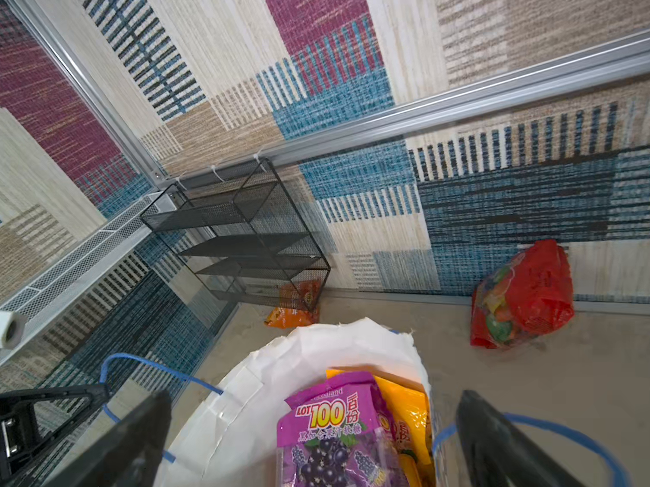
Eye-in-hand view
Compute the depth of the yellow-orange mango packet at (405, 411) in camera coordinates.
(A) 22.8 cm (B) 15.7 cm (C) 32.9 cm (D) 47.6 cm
(C)
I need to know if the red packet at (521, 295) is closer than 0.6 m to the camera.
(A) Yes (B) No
(A)
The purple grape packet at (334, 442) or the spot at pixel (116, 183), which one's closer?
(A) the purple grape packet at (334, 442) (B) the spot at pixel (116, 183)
(A)
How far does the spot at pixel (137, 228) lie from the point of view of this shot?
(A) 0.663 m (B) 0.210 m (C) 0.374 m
(A)
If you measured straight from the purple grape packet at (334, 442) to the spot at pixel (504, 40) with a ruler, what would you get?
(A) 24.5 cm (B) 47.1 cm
(B)
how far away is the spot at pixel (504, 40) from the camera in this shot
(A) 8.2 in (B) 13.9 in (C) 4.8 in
(B)
